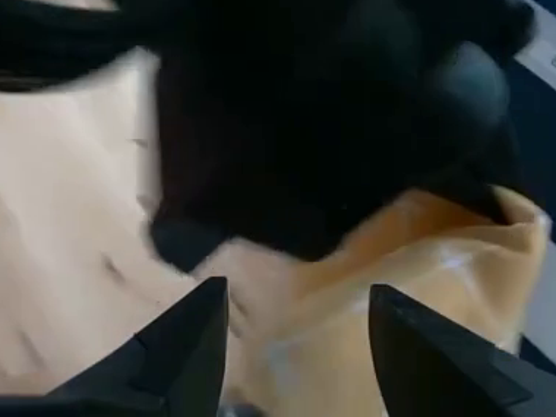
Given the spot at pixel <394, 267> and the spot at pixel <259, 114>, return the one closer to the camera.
The spot at pixel <259, 114>.

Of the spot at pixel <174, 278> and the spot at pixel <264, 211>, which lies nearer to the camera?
The spot at pixel <264, 211>.

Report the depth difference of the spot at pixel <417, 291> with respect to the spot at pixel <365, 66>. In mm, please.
81 mm.

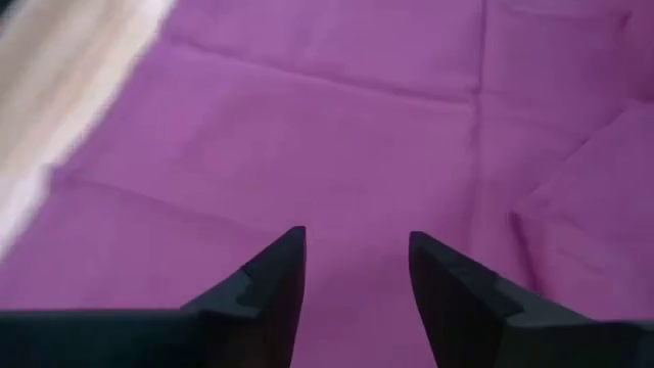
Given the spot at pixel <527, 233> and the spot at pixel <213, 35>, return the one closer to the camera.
The spot at pixel <527, 233>.

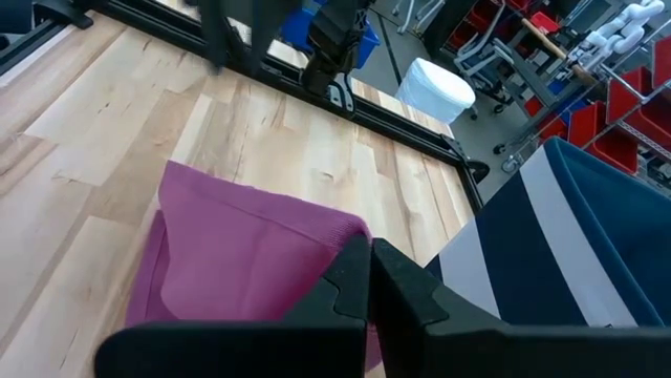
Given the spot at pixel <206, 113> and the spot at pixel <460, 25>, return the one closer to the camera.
The spot at pixel <206, 113>.

